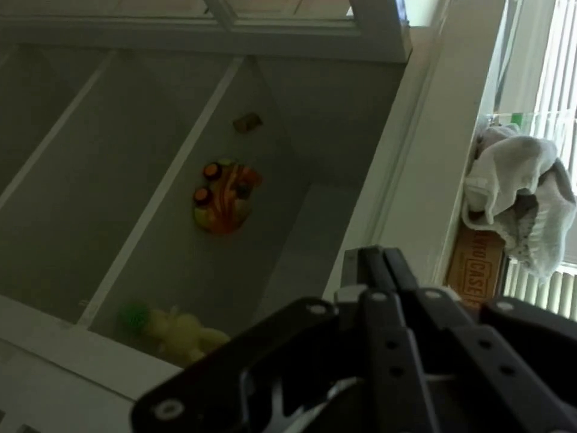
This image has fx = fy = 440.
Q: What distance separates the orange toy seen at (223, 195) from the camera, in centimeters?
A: Roughly 68.4 centimeters from the viewpoint.
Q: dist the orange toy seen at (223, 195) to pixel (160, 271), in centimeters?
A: It's about 14.7 centimeters.
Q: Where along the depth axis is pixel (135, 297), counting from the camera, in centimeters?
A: Maybe 61.7 centimeters.
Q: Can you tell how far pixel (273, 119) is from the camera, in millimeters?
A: Depth: 850 millimeters.
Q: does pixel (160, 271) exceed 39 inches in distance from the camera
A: No.
